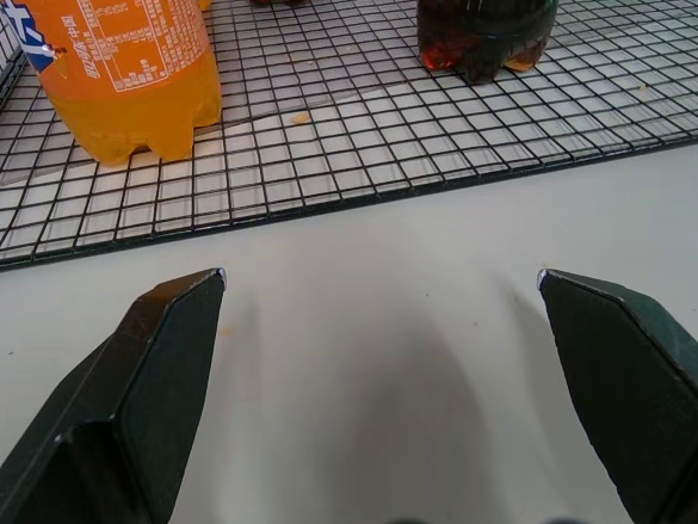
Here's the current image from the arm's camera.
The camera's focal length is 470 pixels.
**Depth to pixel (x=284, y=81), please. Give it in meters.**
About 0.246 m from the camera.

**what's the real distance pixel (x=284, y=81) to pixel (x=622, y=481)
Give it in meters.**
Estimated: 0.229 m.

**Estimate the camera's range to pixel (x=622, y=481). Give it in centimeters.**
7.5 cm or so.

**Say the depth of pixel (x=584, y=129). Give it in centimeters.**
I'd estimate 20.4 cm.

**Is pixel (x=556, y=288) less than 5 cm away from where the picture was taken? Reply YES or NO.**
NO.

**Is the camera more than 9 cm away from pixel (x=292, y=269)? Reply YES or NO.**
YES.

